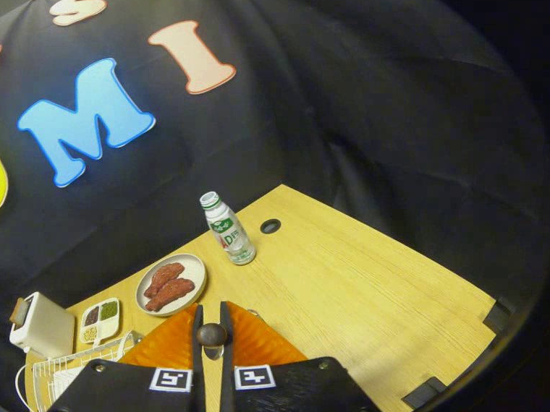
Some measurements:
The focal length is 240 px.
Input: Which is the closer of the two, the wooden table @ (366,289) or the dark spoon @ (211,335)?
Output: The dark spoon, by the look of it.
